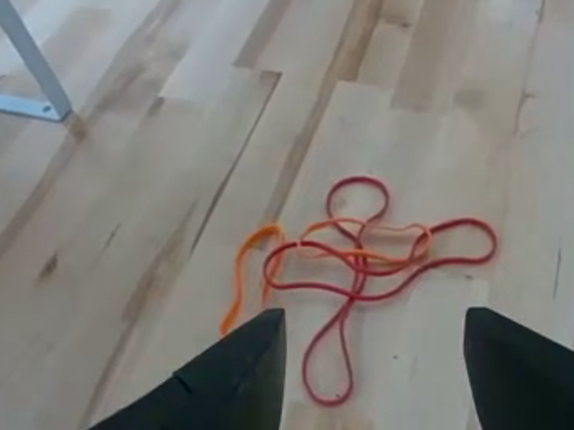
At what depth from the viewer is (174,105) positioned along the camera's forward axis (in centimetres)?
41.9

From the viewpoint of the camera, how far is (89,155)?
400mm

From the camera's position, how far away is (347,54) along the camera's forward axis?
42.5 cm

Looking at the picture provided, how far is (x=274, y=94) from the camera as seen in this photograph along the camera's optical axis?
411 millimetres

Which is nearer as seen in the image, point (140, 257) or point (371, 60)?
point (140, 257)

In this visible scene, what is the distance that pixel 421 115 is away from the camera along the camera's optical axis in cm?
37.6

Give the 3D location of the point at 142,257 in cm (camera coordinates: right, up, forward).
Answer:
(-8.8, -2.6, 34.0)

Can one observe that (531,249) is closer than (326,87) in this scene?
Yes

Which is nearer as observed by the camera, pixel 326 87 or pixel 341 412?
pixel 341 412

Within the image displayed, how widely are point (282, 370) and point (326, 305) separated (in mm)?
207

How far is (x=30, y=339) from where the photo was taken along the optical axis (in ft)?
1.046

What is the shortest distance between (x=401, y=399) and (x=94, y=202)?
0.238 m

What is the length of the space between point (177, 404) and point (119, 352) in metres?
0.258

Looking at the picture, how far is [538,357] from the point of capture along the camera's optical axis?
0.256ft

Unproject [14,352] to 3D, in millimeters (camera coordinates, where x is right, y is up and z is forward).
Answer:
(-154, -78, 315)

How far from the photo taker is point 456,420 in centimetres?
25.5

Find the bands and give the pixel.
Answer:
[351, 262]

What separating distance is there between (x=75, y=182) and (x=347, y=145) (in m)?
0.190
